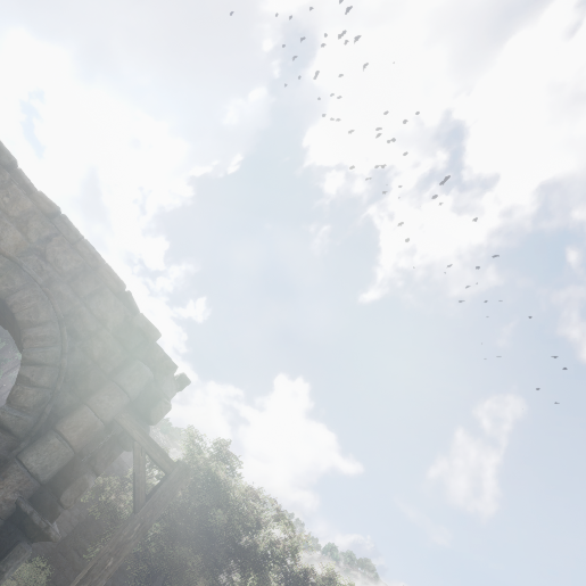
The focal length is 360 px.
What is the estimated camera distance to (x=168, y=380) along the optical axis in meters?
8.16

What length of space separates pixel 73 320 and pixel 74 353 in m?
0.68

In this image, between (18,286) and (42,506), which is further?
(18,286)

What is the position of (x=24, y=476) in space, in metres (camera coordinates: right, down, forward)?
(-4.47, 3.01, 5.85)

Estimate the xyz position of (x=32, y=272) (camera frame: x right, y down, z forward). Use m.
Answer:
(-5.26, -0.42, 6.97)

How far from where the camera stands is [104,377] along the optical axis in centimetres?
727

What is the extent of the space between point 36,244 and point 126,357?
302 cm

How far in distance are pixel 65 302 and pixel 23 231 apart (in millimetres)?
1709

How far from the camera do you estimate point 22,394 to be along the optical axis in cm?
637

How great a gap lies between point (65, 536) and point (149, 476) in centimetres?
723

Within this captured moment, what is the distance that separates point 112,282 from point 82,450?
3395 millimetres

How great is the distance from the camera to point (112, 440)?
7.02 m

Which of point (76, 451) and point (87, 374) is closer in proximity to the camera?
point (76, 451)

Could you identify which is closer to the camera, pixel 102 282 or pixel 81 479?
pixel 81 479

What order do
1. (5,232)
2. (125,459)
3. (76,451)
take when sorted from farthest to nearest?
(125,459)
(5,232)
(76,451)

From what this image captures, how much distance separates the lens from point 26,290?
22.6 feet

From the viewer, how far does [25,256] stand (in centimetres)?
709

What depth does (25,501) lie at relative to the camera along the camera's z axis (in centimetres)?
580

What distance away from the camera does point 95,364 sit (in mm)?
7244

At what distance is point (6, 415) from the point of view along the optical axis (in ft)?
20.2

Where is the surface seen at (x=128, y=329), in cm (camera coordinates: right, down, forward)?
(-369, 79, 783)

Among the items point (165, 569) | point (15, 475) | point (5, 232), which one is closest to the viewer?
point (15, 475)

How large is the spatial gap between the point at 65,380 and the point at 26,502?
6.62ft
